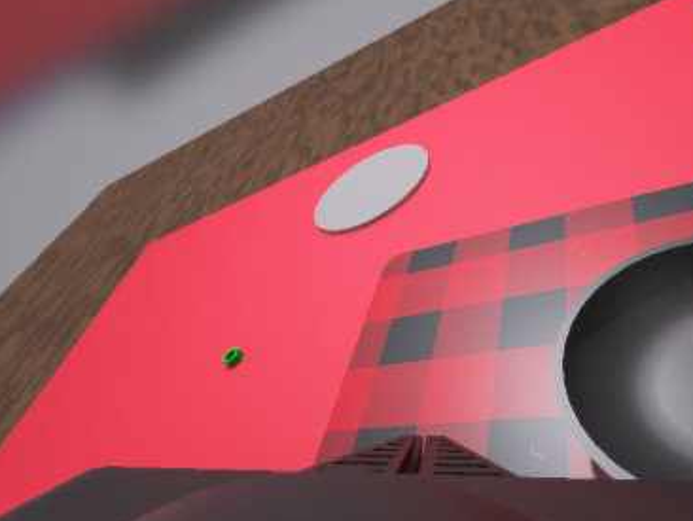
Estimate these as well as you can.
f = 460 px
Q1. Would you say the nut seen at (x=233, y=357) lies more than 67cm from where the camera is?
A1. no

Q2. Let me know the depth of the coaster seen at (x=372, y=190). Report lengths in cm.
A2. 33.0

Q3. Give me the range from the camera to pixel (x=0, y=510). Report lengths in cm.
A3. 30.5

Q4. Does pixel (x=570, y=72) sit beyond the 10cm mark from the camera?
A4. yes

